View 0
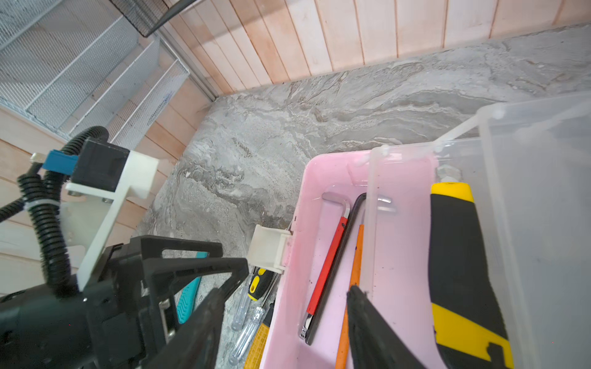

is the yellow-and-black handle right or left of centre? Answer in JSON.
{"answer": "right"}
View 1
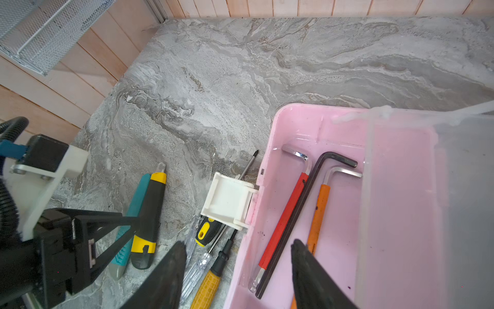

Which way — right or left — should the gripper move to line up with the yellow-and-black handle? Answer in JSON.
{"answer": "left"}
